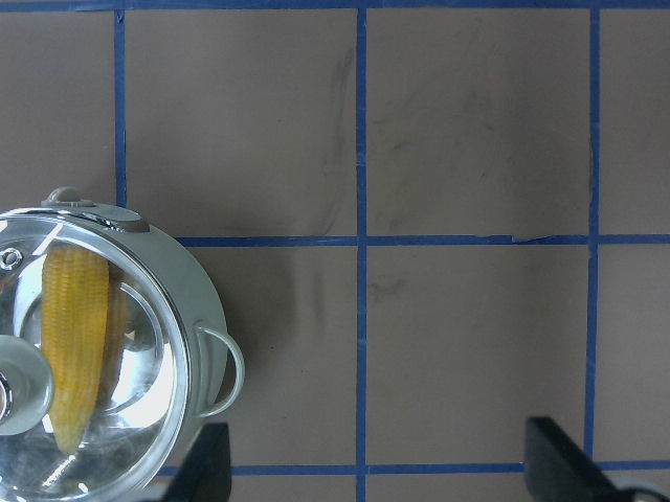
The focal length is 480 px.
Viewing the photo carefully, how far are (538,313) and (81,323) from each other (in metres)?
0.430

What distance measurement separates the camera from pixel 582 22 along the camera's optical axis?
485 mm

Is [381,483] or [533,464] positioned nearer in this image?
[533,464]

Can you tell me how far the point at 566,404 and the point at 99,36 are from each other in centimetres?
60.5

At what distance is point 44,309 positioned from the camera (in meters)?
0.401

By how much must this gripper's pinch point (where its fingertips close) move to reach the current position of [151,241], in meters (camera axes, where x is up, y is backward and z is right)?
(0.065, -0.235, -0.166)

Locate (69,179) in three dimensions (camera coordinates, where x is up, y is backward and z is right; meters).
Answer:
(0.069, -0.486, -0.273)

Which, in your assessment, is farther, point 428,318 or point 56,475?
point 428,318

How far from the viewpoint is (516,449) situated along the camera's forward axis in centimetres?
50.4

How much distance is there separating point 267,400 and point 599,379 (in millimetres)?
345

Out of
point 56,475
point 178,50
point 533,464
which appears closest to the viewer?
point 533,464

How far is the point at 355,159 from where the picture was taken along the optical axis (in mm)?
489

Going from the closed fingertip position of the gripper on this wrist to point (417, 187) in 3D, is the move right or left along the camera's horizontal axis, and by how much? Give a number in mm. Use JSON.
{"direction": "right", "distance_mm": 66}

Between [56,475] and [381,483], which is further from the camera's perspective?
[381,483]

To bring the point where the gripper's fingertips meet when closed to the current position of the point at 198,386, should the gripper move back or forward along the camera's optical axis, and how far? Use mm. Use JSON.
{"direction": "forward", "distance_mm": 214}

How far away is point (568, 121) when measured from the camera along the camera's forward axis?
1.608 ft

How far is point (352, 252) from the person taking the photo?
49.3 cm

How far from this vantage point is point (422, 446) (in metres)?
0.502

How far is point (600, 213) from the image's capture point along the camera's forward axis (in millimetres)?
494

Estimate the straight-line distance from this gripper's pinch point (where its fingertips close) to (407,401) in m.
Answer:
0.359

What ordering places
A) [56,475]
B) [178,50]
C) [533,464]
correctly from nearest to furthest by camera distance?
[533,464] < [56,475] < [178,50]

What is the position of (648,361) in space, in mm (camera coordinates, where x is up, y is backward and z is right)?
(-118, -501, 320)

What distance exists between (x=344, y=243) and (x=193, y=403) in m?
0.210

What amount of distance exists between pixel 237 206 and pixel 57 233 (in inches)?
6.65

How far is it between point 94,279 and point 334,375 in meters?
0.244

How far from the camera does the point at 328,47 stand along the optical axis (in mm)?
483

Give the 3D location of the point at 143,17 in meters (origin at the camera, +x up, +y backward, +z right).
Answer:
(0.230, -0.479, -0.196)
